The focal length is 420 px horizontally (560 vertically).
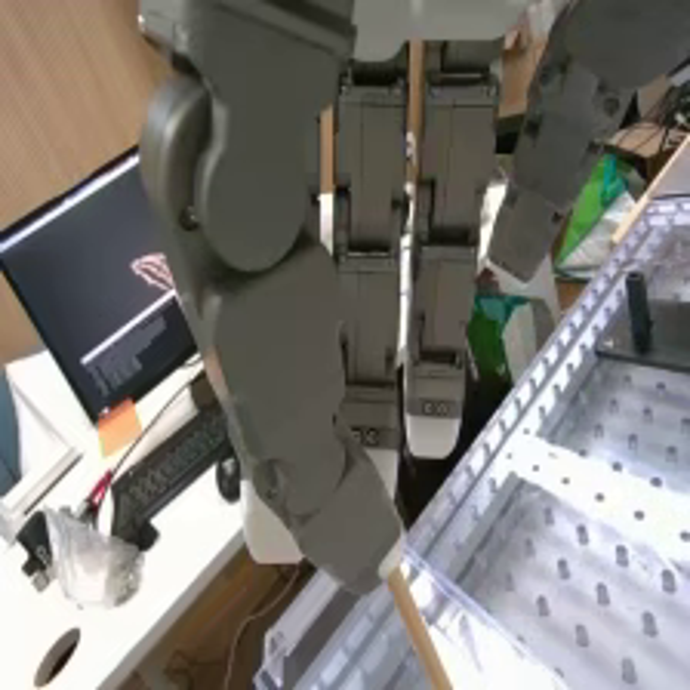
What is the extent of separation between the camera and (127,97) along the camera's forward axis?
2.266 m

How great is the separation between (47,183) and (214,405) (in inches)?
76.39

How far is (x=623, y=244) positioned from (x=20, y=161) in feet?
8.397

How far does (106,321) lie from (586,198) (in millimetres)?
1954

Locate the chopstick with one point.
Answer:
[417,629]

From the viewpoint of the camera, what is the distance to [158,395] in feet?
3.431

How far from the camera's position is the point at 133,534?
635 mm

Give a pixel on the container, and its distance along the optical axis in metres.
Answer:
(478, 636), 0.233 metres

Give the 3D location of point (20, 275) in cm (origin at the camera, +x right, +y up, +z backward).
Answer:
(-60.6, 9.3, -77.0)

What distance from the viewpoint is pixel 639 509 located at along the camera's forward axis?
281 mm

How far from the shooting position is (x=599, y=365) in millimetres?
388

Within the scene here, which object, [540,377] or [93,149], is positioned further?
[93,149]

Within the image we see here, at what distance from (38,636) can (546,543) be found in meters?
0.701

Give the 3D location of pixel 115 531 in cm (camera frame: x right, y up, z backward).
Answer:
(-38.4, -23.3, -68.7)

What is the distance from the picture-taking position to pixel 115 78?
2.223m

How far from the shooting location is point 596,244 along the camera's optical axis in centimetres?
182.9

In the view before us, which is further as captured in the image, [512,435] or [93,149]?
[93,149]

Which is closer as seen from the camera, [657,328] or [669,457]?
[669,457]

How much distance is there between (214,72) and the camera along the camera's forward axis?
2.30 inches
